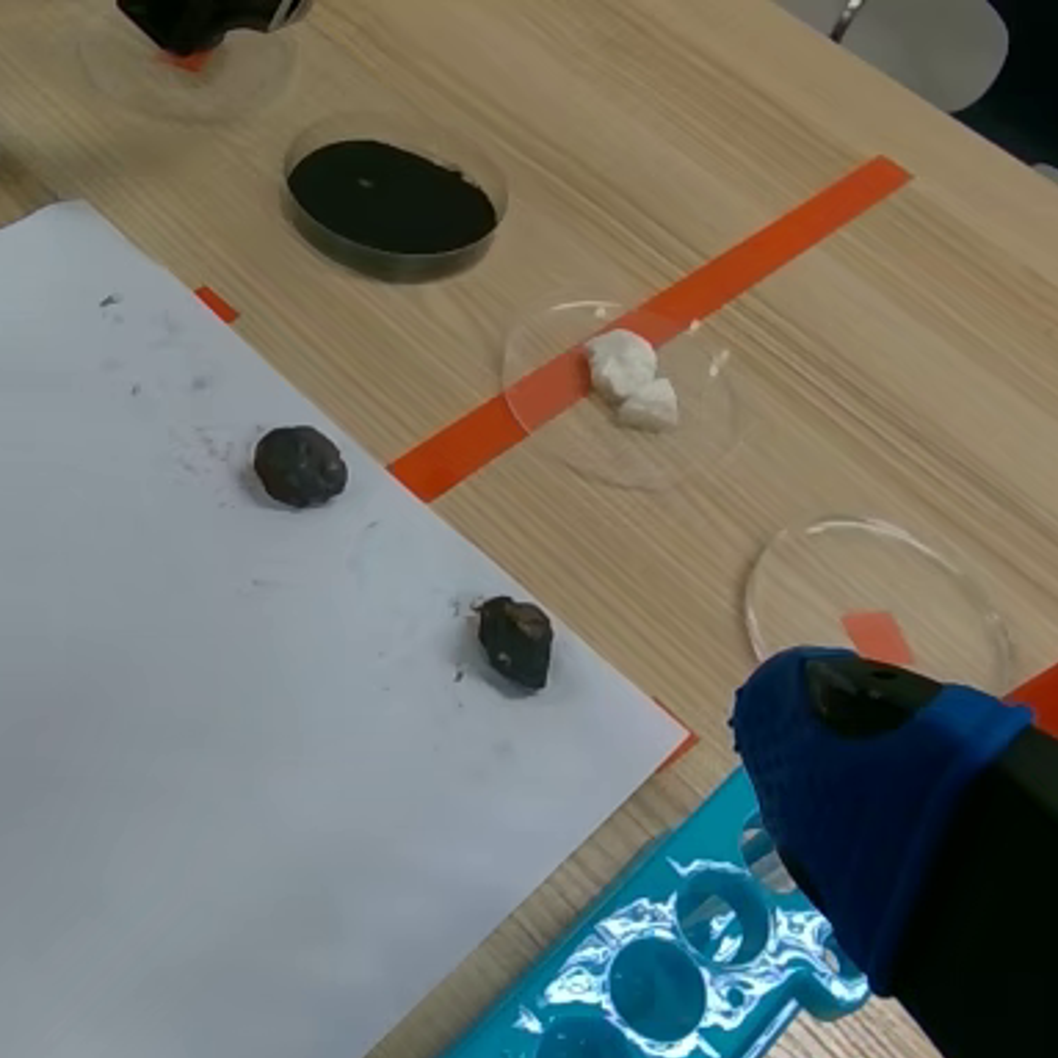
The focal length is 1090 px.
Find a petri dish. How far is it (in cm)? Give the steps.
Location: (852, 581)
Endpoints: (746, 578), (998, 614)
Size in pixels = √((998 − 746)² + (614 − 578)²) = 255 px
True size ≈ 9.1 cm
Depth = focal length × true size ÷ size in pixels = 1090 × 9.1 ÷ 255 = 38.9 cm
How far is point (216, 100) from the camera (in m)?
0.46
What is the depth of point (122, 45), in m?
0.47
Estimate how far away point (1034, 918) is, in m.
0.08
